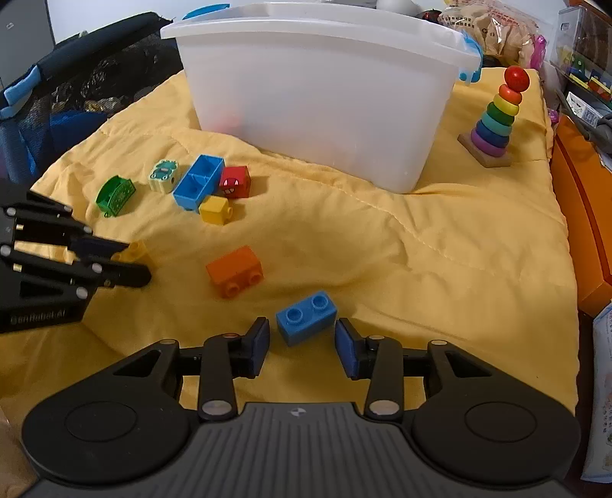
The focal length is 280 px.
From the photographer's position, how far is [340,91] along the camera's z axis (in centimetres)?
17.7

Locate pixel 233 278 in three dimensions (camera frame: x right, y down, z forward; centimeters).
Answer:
(-4.2, 1.1, 16.7)

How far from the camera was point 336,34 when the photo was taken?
0.437 feet

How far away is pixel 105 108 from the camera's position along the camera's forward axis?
621mm

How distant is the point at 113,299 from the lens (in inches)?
6.60

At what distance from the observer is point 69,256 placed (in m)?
0.177

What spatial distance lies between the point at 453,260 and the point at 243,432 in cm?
19.4

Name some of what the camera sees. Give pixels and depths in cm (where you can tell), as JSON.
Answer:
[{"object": "orange brick", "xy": [234, 270], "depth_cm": 16.8}, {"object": "blue two-stud brick", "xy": [306, 316], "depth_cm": 15.1}, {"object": "rainbow ring stacker", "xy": [495, 119]}]

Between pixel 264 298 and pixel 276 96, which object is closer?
pixel 264 298

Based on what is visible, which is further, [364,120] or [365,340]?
[364,120]

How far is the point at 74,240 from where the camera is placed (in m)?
0.145

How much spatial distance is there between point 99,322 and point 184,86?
0.375m

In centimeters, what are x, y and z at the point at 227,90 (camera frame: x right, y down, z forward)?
(-6.9, -15.0, 21.6)

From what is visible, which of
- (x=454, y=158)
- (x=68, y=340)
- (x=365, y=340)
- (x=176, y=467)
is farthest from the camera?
(x=454, y=158)

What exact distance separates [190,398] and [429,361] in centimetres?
11.6

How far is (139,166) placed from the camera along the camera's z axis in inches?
9.81

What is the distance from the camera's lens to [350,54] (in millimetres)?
147

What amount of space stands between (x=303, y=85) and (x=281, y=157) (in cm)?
7.8
